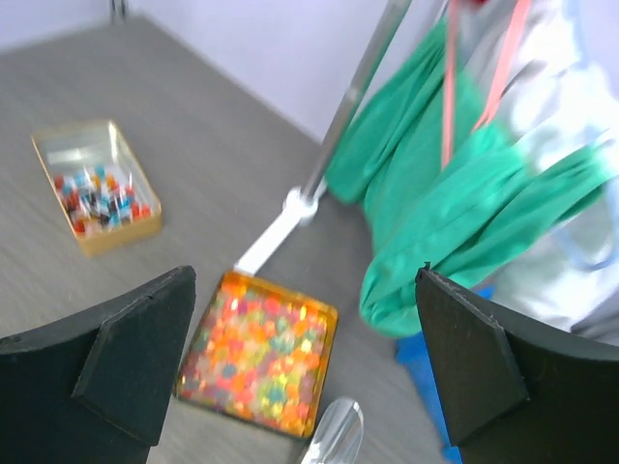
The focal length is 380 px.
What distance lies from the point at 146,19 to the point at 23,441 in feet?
3.219

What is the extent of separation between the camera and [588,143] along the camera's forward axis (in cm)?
28.1

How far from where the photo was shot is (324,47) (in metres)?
0.661

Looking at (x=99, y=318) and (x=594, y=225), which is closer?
(x=99, y=318)

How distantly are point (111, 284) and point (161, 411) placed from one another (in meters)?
0.441

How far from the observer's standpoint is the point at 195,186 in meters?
0.630

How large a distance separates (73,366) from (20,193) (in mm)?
592

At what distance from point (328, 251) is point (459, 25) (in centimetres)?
37.1

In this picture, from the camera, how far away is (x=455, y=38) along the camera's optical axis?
1.325 feet

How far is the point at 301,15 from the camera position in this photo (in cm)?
64.9

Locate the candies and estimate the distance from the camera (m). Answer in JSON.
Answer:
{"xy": [97, 197], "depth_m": 0.560}

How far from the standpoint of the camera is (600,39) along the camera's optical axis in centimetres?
37.7

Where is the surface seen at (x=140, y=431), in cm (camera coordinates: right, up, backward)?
(-4.7, -5.5, -10.3)

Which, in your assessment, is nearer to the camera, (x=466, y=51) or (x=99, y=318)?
(x=99, y=318)

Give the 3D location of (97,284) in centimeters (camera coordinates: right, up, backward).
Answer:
(-28.2, -7.0, -49.5)

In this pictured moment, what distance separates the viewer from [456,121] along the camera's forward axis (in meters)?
0.382

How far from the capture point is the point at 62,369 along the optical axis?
7.0cm

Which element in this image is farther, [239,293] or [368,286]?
[239,293]
